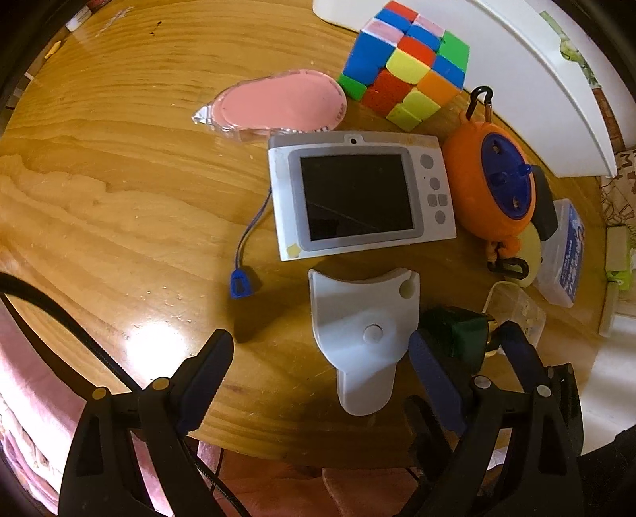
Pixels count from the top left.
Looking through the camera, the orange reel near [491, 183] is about 10.0 centimetres away.
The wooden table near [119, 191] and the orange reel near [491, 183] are 20.8 centimetres apart.
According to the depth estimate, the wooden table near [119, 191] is 10.4 centimetres from the camera.
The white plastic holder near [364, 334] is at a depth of 11.0 centimetres.
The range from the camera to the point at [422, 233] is 10.5 centimetres.
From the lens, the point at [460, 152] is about 10.4 centimetres away.
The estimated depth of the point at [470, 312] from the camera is 11.4 centimetres.
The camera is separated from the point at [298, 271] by 12.2 centimetres.
